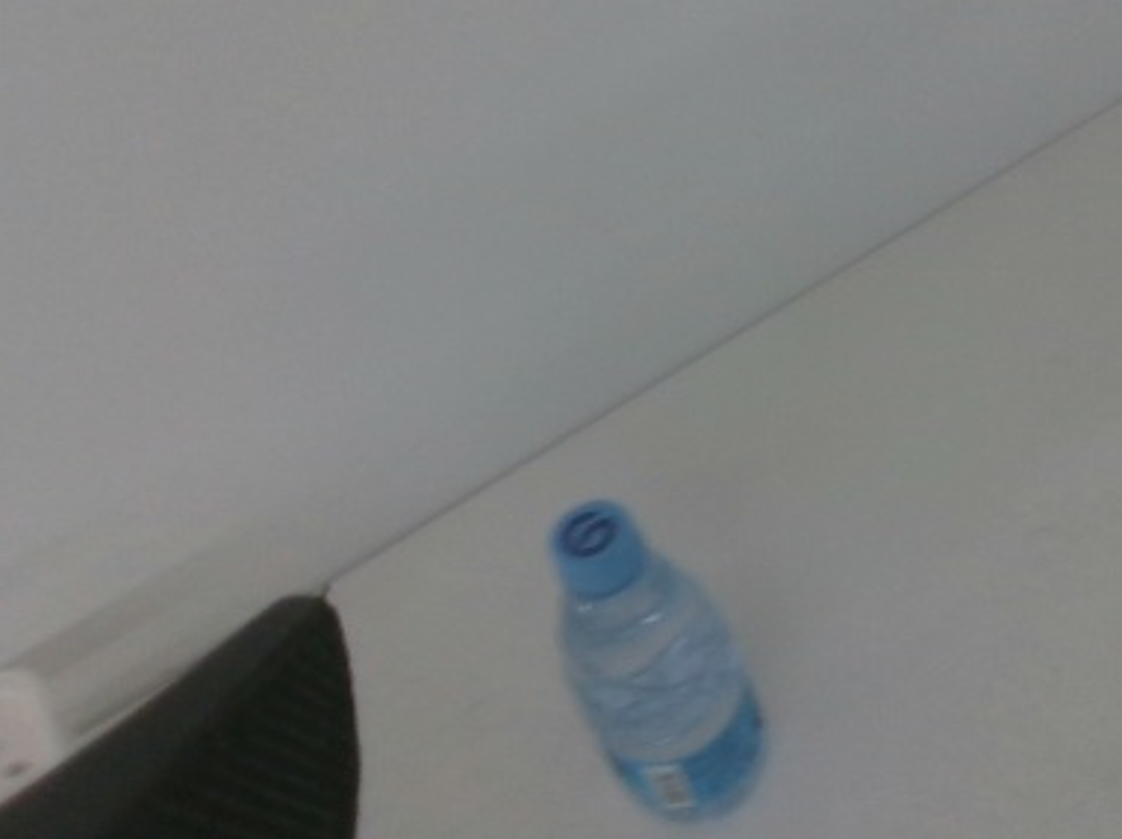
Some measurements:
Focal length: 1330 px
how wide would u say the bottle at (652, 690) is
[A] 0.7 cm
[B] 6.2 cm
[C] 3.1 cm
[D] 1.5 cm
B
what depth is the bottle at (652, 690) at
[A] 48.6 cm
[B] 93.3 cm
A
